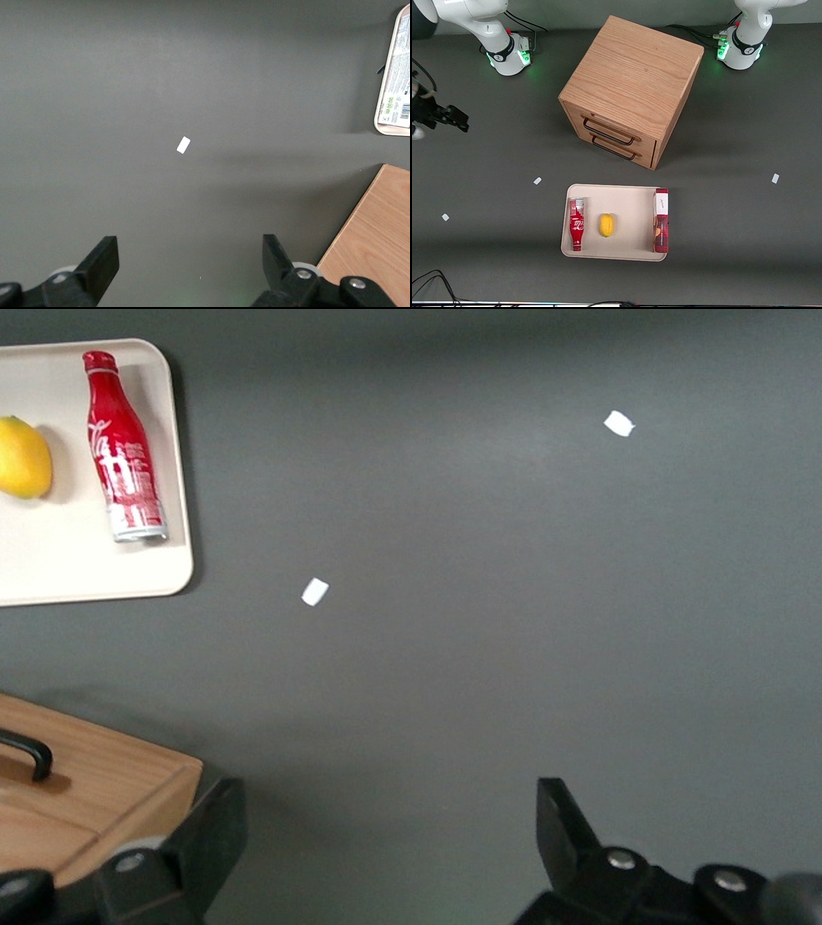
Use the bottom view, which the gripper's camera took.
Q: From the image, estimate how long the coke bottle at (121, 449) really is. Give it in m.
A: about 0.188 m
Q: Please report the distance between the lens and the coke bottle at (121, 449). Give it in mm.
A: about 496 mm
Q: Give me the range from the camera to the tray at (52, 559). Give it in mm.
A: about 545 mm
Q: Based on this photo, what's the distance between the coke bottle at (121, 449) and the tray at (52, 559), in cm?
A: about 15.9 cm
